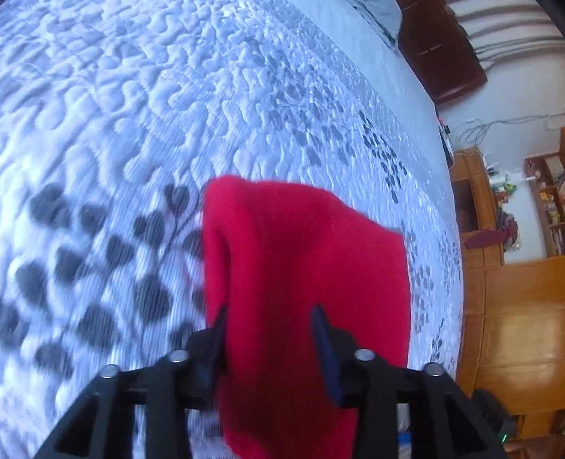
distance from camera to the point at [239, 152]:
18.0 centimetres.
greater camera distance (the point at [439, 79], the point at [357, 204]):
The point at [439, 79].
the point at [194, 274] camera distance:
13.2 centimetres.
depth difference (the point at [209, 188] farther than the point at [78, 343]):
7.7 centimetres.
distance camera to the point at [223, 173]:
16.6 centimetres.
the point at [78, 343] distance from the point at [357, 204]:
31.9 centimetres.
